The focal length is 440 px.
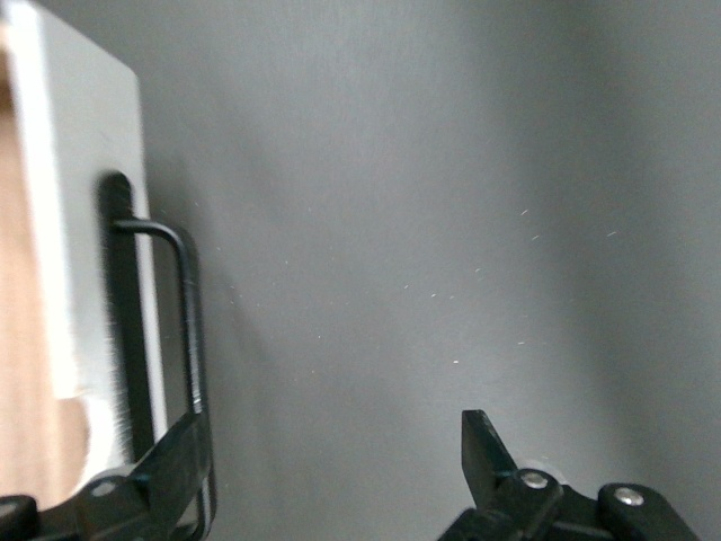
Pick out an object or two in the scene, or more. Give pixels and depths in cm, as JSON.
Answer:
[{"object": "handle", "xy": [193, 338], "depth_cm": 21.4}]

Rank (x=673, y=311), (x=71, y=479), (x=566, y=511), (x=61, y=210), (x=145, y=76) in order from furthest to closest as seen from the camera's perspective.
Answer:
1. (x=673, y=311)
2. (x=145, y=76)
3. (x=71, y=479)
4. (x=61, y=210)
5. (x=566, y=511)

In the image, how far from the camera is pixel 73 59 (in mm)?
168

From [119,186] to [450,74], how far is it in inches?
10.02

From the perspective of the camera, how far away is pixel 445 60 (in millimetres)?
334

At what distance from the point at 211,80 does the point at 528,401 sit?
0.370m

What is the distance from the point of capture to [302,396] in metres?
0.371

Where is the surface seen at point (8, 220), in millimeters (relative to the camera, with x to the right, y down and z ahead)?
(-181, -28, 221)

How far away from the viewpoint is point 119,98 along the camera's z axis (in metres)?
0.196

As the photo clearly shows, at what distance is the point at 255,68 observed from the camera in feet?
1.076

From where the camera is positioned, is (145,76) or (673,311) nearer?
(145,76)

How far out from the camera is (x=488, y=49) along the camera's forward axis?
1.096ft

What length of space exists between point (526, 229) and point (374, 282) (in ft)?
0.434

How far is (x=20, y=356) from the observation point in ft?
0.760

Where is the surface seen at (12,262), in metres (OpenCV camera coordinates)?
(-0.182, -0.007, 0.224)

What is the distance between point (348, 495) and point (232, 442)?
4.45 inches

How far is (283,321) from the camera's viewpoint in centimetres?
36.0
